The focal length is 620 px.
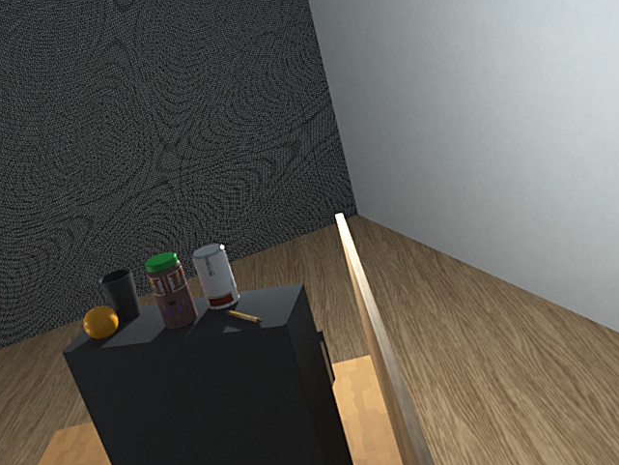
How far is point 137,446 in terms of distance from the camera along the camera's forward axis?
1.299m

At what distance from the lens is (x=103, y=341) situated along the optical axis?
4.075 ft

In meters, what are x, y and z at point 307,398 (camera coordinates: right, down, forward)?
(-0.004, 0.315, 1.175)

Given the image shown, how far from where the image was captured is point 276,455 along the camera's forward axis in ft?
4.061

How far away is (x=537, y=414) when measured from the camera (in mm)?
2581

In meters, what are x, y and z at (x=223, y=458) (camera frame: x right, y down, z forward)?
(-0.177, 0.465, 1.267)

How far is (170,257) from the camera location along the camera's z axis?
118.1 cm

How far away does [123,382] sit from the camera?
124.0cm

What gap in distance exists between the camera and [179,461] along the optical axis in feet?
4.243

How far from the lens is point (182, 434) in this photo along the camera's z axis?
126.3cm

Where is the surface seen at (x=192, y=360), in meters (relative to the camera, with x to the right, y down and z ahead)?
(-0.226, 0.246, 1.187)

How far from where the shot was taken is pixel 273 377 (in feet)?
3.828
